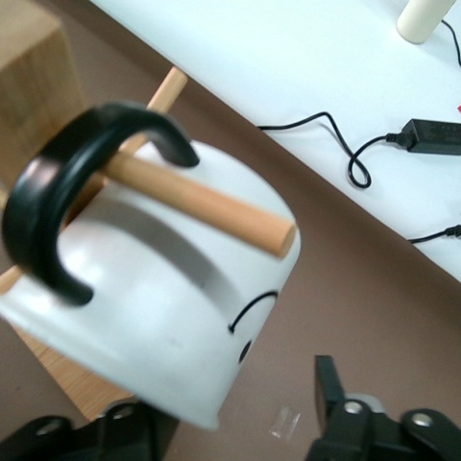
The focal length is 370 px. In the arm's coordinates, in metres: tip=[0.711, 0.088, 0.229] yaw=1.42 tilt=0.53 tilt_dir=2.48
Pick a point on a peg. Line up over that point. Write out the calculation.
Peg: at (204, 206)
Where the gripper would land: (201, 377)
Offset right in the picture ~ -0.031 m
Offset up in the picture ~ 0.038 m
Picture right, in the arm's axes = (cos(yaw), sin(yaw)) = (cos(1.42), sin(1.42)) = (0.150, 0.989)
Picture up, in the arm's axes = (-sin(yaw), cos(yaw)) = (-0.989, 0.150)
Move = offset right * picture right + offset up * picture up = -0.031 * (0.150, 0.989) + 0.038 * (-0.989, 0.150) = (-0.042, -0.025) m
Target = tip + move = (0.711, 0.088) + (-0.042, -0.025) = (0.669, 0.063) m
Distance to move = sqrt((-0.042)**2 + (-0.025)**2) = 0.049 m
Lined up before moving (within 0.02 m)? 0.049 >= 0.02, so no
